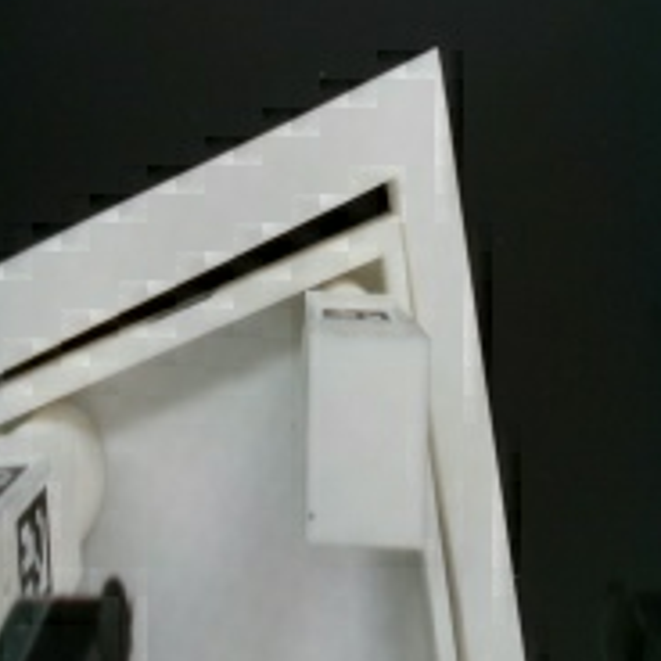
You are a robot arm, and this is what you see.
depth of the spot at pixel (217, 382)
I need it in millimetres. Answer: ~228 millimetres
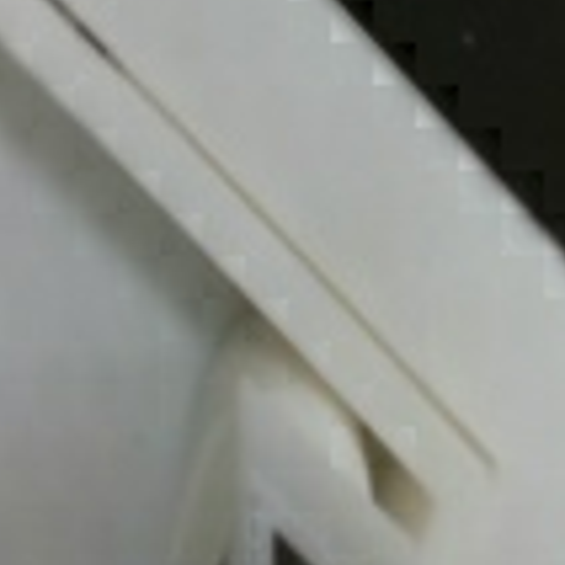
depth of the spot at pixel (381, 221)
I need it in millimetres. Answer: ~128 millimetres
